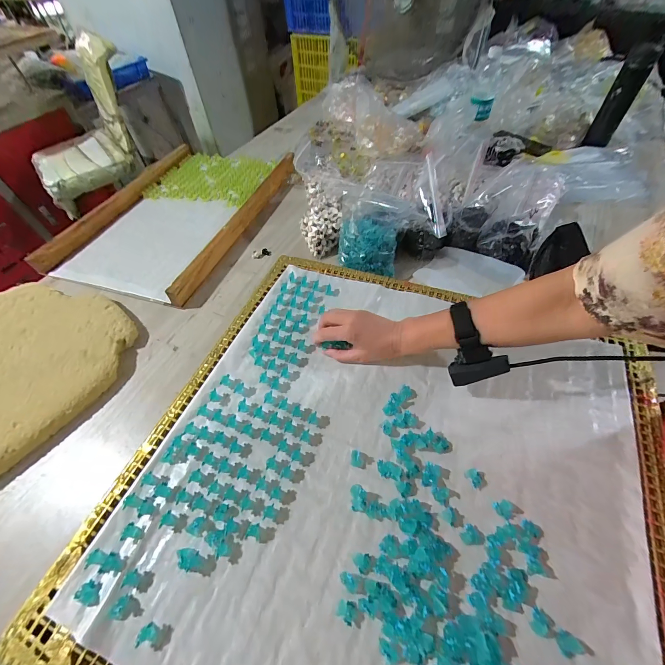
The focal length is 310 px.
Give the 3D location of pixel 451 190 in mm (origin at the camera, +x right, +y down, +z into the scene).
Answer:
(261, -310, 679)

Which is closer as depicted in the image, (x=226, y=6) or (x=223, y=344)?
(x=223, y=344)

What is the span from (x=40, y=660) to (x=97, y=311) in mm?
478

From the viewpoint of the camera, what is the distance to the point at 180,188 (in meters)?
0.832

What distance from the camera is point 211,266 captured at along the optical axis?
649mm

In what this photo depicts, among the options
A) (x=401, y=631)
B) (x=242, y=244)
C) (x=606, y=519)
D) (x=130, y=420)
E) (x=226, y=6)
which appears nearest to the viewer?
(x=401, y=631)

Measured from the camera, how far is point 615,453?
36.5 centimetres

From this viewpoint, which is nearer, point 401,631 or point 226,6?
point 401,631

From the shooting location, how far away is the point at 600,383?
42.0 centimetres

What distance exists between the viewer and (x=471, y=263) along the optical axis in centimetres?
60.9

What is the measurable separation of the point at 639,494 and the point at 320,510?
351mm

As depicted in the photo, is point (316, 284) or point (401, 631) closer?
point (401, 631)

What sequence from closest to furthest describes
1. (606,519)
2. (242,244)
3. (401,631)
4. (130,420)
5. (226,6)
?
1. (401,631)
2. (606,519)
3. (130,420)
4. (242,244)
5. (226,6)

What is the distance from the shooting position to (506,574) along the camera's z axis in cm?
31.3

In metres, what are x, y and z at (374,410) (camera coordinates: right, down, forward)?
(0.058, 0.107, 0.426)

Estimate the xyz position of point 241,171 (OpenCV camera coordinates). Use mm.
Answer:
(-244, -432, 830)

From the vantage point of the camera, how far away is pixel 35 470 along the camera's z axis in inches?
17.64

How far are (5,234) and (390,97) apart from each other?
145.1 cm

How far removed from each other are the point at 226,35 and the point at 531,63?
107.2 cm

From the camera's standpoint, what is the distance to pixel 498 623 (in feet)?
0.963

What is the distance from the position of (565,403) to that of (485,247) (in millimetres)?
319

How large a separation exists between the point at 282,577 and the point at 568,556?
11.61 inches

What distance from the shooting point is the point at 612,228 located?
0.730 metres
